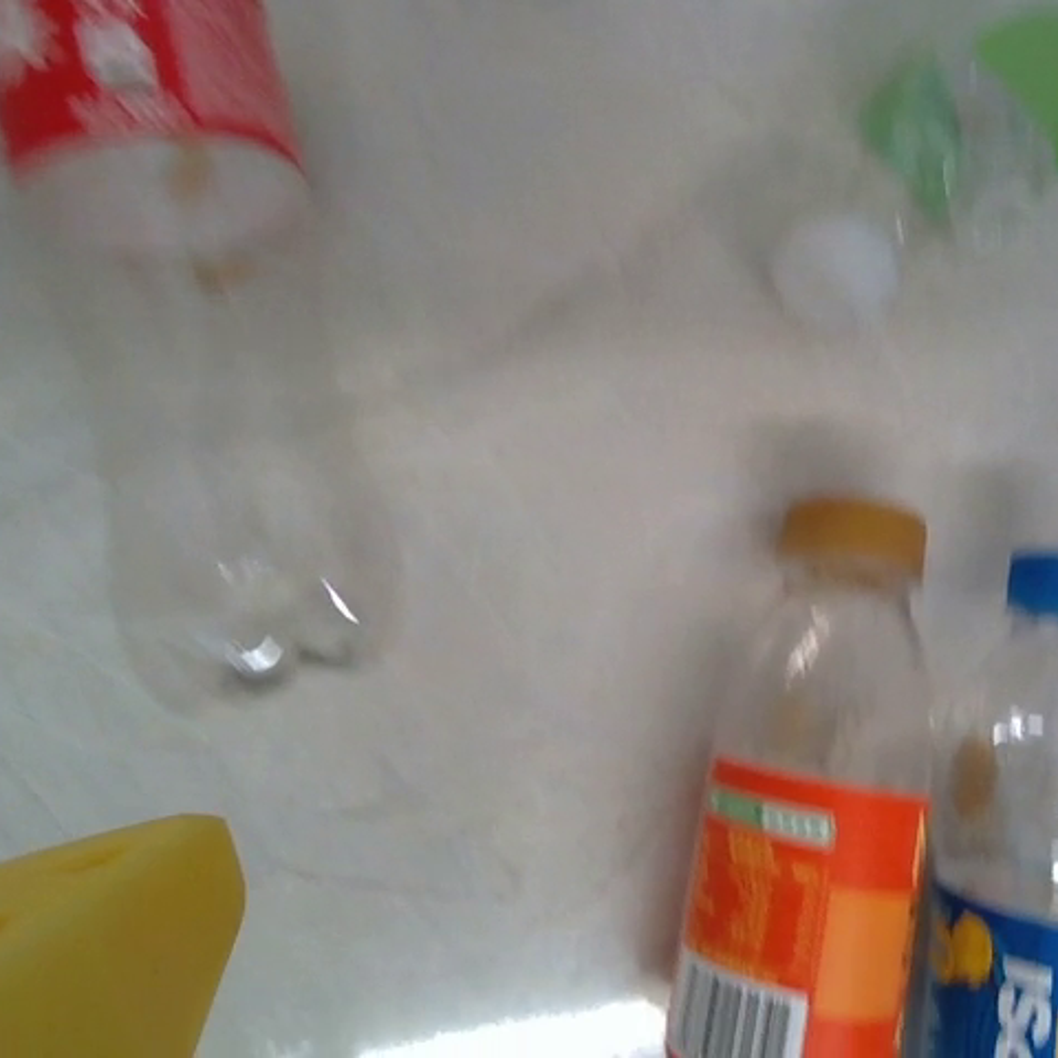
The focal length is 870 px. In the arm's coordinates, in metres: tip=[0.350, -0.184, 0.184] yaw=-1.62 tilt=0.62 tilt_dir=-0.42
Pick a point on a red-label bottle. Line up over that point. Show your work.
Red-label bottle: at (166, 133)
Where the gripper would land: (525, 719)
Error right in the picture: about -0.080 m
Error up in the picture: about 0.128 m
Picture right, in the arm's axes = (cos(yaw), sin(yaw)) = (cos(-1.62), sin(-1.62)) = (-0.049, -0.999)
Picture up, in the arm's axes = (-sin(yaw), cos(yaw)) = (0.999, -0.049)
Move = error right * picture right + error up * picture up = -0.080 * (-0.049, -0.999) + 0.128 * (0.999, -0.049) = (0.132, 0.074) m
New position = tip + move = (0.350, -0.184) + (0.132, 0.074) = (0.482, -0.110) m
Length of the move = sqrt(0.132^2 + 0.074^2) = 0.151 m
Lined up to begin with (within 0.02 m)? 0.151 >= 0.02, so no
